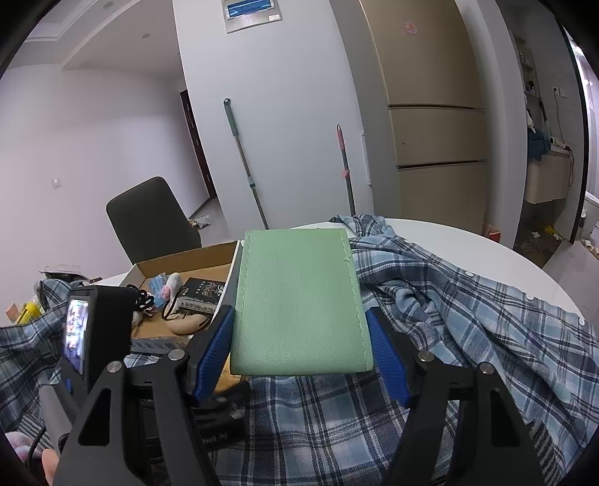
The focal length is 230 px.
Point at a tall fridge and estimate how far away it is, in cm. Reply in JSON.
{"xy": [435, 107], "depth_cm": 67.4}
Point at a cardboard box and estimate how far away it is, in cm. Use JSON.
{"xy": [217, 262], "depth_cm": 37.9}
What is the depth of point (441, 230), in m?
0.354
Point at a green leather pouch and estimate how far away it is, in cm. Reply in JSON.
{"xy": [300, 319], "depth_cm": 11.5}
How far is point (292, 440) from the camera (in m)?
0.132
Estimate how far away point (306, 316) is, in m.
0.116
